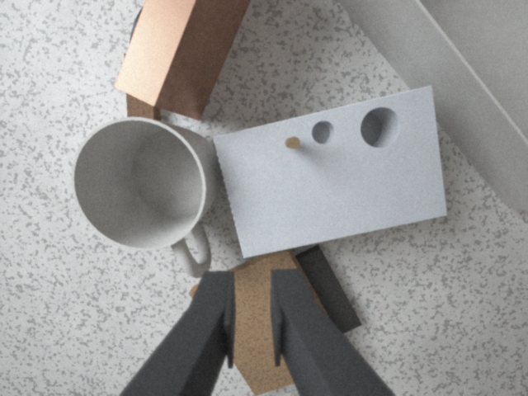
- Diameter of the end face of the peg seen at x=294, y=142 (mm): 6
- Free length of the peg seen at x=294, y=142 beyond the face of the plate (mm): 28
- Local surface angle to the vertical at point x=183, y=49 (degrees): 0
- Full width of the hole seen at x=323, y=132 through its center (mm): 14
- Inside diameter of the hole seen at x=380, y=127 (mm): 24
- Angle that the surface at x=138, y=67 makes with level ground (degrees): 0
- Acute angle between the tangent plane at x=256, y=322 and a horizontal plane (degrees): 8
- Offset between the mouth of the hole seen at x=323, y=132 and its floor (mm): 14
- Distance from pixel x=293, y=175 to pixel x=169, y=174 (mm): 111
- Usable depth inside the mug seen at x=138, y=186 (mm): 69
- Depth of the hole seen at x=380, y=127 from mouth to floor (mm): 30
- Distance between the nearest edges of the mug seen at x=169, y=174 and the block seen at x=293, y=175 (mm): 7
